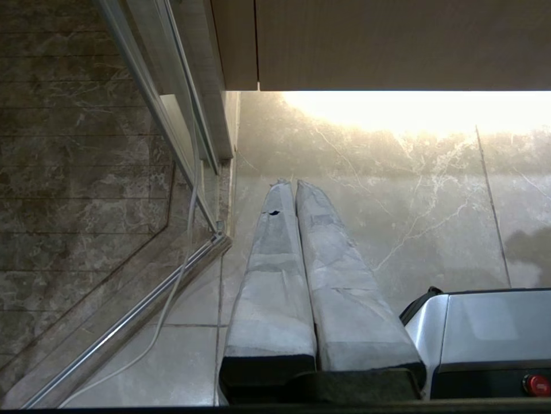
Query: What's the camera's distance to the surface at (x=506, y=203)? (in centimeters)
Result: 83.8
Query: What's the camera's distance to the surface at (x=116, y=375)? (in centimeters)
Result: 67.8
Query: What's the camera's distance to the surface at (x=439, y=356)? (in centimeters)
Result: 49.6
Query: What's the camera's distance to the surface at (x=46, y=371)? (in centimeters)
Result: 65.3
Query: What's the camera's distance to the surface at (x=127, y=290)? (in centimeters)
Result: 71.3
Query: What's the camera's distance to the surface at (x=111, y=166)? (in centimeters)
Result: 81.8
